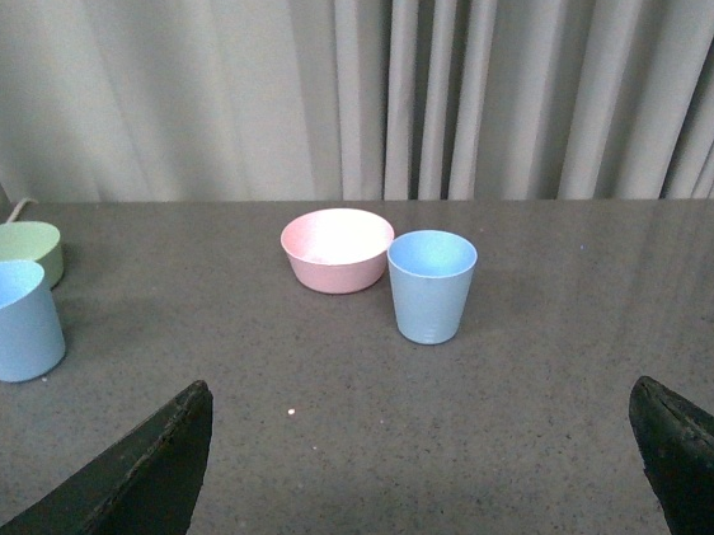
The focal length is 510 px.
[request] What's the range from the camera to the point at (x=380, y=235), in mm? A rough figure will do.
[reply] 568
[request] How big is the depth gap between the point at (x=187, y=75) and the point at (x=348, y=308), in mm? A rough figure will do.
[reply] 145
[request] Which is farther from the spot the photo was taken from, the point at (x=161, y=446) or the point at (x=242, y=74)?
[reply] point at (x=242, y=74)
[request] Find the depth of the point at (x=327, y=376). Answer in mm. A rough figure will do.
[reply] 425
[request] I'm wondering how far the point at (x=348, y=308) is from the point at (x=53, y=66). Answer in mm. A rough figure will do.
[reply] 491
[request] Where along the depth axis is the point at (x=53, y=66), counting from the camera, in mm? A rough figure will do.
[reply] 647
